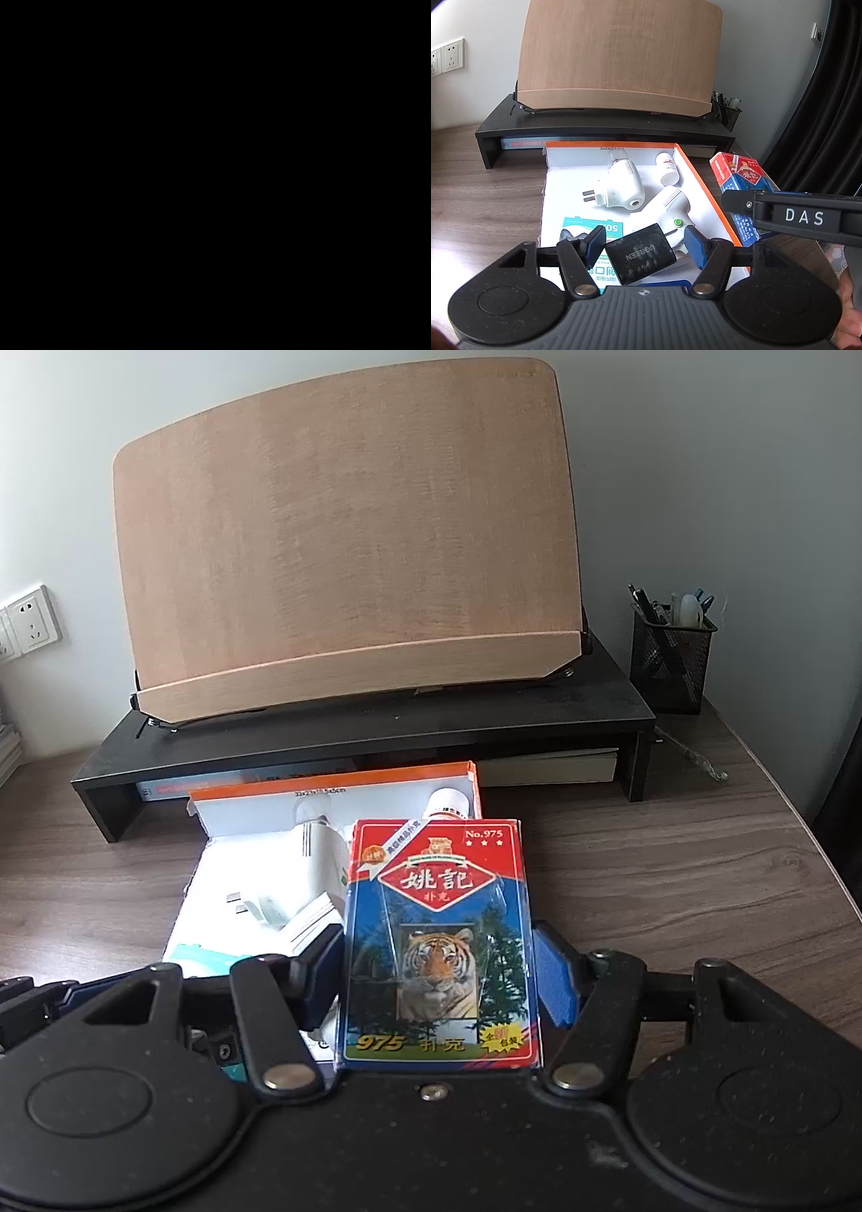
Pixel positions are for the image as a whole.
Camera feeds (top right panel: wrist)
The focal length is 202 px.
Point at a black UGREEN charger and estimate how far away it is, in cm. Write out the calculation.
Location: (640, 253)
Endpoints: (612, 266), (667, 241)
Size in pixels = √((667 - 612)² + (266 - 241)²) = 60 px
Actual size ≈ 3.9 cm
Distance from the camera = focal length × actual size / size in pixels = 202 × 3.9 / 60 = 13.1 cm
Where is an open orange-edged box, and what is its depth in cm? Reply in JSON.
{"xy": [691, 183], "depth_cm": 31.2}
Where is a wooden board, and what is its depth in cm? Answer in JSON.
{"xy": [619, 54], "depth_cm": 30.2}
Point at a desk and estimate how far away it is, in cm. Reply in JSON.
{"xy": [485, 204], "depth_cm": 23.0}
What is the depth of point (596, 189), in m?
0.249
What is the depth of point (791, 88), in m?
0.568
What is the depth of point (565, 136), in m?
0.309
